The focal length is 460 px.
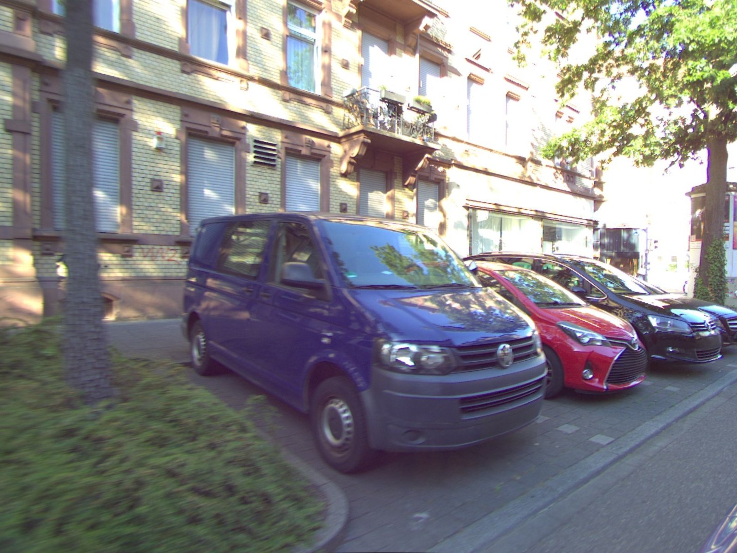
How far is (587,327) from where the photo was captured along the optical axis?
505 centimetres

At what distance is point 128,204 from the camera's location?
9.04m

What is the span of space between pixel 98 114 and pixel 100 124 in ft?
0.18

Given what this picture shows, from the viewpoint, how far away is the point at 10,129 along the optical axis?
7796 millimetres

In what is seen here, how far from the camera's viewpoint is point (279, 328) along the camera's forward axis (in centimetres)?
397

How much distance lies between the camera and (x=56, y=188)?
27.9ft

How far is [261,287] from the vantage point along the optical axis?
424cm

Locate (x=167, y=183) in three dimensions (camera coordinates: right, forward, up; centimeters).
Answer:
(-410, 949, 183)

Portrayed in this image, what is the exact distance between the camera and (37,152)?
8122 mm

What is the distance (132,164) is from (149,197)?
2.18ft

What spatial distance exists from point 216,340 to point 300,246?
7.18ft

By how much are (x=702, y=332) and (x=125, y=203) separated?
392 inches

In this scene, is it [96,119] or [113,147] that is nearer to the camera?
[96,119]

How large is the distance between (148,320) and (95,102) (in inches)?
273

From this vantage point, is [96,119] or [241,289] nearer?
[96,119]

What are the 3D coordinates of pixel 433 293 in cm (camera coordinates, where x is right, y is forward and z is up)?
(49, 345, -12)

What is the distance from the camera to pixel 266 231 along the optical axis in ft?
14.8

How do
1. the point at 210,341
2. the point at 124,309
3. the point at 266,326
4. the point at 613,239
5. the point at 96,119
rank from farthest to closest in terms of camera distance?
1. the point at 613,239
2. the point at 124,309
3. the point at 210,341
4. the point at 266,326
5. the point at 96,119

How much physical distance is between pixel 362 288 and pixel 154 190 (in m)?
7.58

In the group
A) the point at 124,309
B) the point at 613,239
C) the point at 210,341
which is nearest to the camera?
the point at 210,341

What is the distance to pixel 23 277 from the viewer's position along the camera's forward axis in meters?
7.88

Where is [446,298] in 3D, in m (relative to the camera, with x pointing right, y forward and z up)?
(0.60, 3.49, -0.17)

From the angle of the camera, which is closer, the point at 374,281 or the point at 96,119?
the point at 96,119
